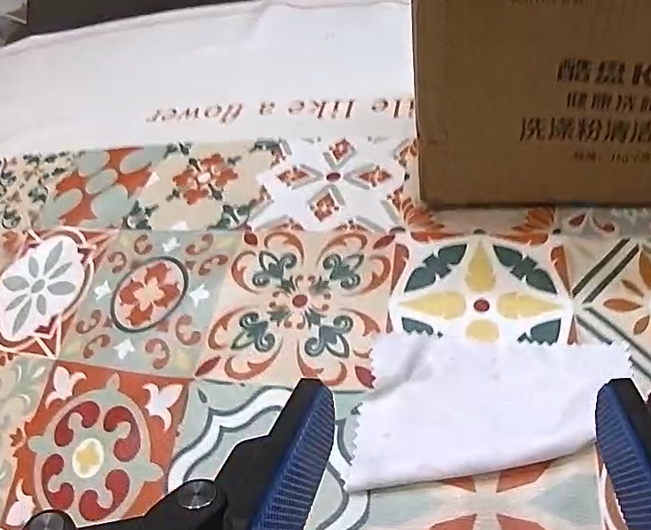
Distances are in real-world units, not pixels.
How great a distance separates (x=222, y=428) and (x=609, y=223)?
235mm

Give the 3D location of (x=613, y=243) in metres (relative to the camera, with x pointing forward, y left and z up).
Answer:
(0.271, -0.158, 0.012)

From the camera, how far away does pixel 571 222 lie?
0.938 ft

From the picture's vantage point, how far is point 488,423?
212 mm

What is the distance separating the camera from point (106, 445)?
0.792ft

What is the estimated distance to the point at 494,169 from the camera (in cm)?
27.9

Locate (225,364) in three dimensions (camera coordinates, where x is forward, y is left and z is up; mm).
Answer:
(262, 50, -47)

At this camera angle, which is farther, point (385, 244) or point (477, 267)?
point (385, 244)

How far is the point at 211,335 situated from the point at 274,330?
0.034 m

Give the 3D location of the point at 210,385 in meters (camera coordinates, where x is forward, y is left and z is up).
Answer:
(0.255, 0.057, -0.057)

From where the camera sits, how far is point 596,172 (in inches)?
10.59

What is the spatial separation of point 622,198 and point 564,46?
10.8 centimetres

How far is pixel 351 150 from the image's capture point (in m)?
0.362

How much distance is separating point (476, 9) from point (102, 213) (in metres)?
0.277

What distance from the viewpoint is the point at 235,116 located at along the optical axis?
1.375 ft

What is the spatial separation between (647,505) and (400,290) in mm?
205

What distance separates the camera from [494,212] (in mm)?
300

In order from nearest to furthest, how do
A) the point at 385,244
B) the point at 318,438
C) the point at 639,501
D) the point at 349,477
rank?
1. the point at 639,501
2. the point at 318,438
3. the point at 349,477
4. the point at 385,244

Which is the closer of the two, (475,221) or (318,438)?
(318,438)

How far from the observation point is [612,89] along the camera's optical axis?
0.229 meters

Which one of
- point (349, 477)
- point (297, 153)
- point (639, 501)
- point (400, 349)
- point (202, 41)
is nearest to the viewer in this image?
point (639, 501)

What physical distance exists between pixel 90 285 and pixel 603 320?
11.46 inches

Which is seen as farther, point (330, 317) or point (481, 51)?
point (330, 317)
